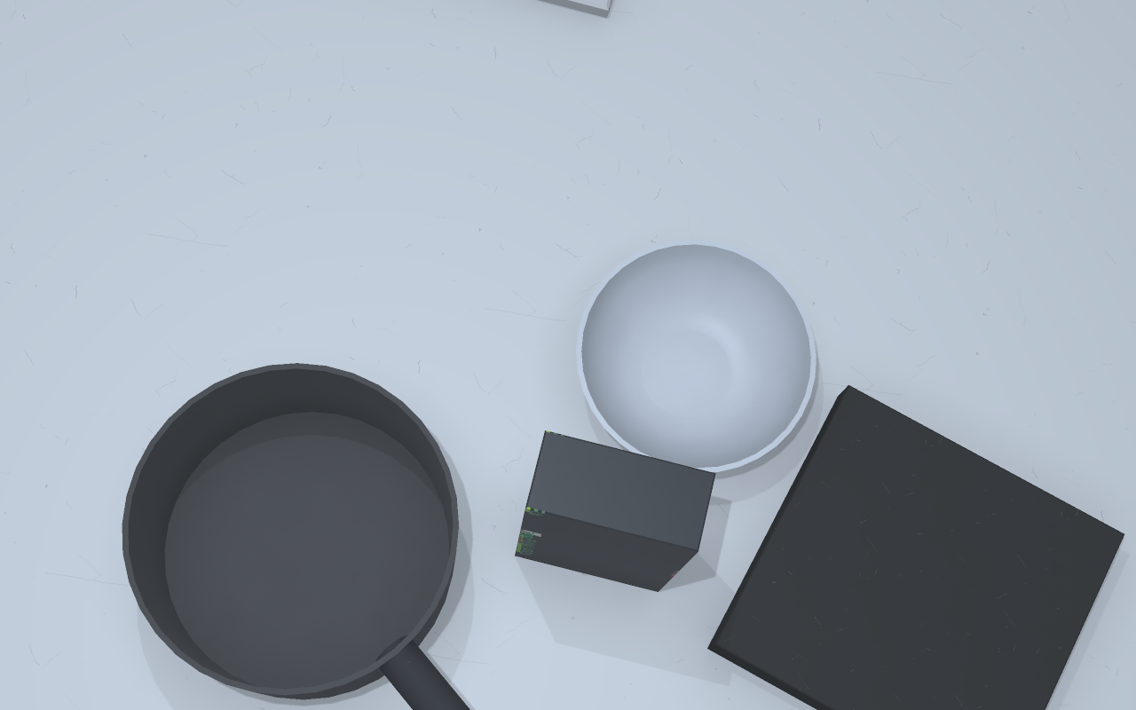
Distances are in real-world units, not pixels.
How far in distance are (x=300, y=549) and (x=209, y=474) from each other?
0.222ft

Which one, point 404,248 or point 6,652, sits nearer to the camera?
point 6,652

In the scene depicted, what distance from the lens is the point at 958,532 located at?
92.1 centimetres

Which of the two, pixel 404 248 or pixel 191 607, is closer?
pixel 191 607

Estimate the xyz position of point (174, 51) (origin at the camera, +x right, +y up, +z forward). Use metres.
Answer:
(-0.239, 0.184, 0.998)

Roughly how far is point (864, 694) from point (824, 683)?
0.02 metres

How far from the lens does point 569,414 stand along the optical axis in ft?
3.13

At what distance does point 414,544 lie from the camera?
0.93m

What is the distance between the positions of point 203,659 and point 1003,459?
0.47 metres

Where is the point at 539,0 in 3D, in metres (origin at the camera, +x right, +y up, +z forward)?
(-0.018, 0.221, 1.022)

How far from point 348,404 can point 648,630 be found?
0.694 feet

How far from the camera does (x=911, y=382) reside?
97.3cm

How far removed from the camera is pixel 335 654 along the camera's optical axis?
0.91 meters

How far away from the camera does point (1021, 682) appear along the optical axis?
0.90 metres

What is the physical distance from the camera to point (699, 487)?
780mm

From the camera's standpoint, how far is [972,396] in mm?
974
